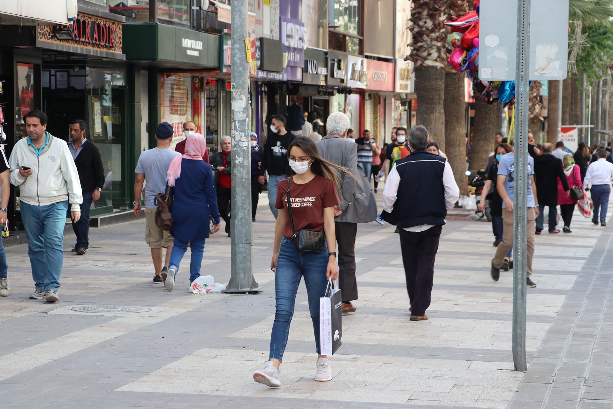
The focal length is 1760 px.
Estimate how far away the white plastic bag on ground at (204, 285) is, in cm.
1853.1
